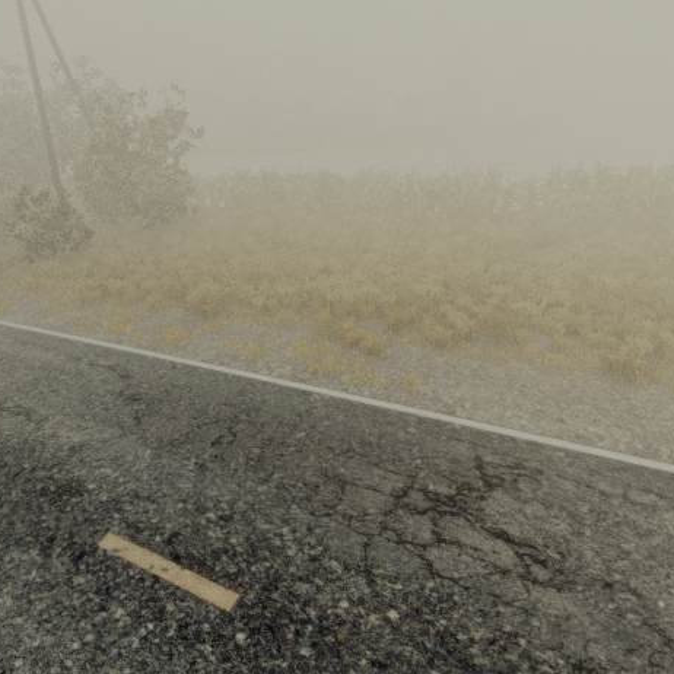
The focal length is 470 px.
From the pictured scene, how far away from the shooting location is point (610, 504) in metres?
5.48

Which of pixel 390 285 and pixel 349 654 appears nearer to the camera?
pixel 349 654

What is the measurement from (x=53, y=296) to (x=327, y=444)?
10.4 metres

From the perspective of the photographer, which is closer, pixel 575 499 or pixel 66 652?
pixel 66 652

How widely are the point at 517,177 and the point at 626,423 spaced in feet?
80.5

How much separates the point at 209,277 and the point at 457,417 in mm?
8719

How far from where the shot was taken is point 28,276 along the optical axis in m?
14.2

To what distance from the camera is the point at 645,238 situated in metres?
13.6

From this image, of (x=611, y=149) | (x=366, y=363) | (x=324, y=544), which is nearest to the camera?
(x=324, y=544)

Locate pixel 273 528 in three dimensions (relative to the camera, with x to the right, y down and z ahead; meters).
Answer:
(-0.71, 2.06, 5.23)

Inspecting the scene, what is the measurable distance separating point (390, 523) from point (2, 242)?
19.5 metres

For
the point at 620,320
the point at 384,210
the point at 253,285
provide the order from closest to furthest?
1. the point at 620,320
2. the point at 253,285
3. the point at 384,210

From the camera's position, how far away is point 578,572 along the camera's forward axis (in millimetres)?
4722

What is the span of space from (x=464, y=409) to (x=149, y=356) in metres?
5.96

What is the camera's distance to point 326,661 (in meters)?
4.04

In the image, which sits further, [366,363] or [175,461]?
[366,363]

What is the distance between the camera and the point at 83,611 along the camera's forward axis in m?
4.45

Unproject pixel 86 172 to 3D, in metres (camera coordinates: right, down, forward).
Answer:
(-10.83, -7.13, 19.00)

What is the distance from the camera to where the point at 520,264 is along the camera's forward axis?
1286 centimetres

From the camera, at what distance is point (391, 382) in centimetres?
818

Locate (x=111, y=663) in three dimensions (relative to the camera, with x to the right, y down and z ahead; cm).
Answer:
(-192, 274, 406)
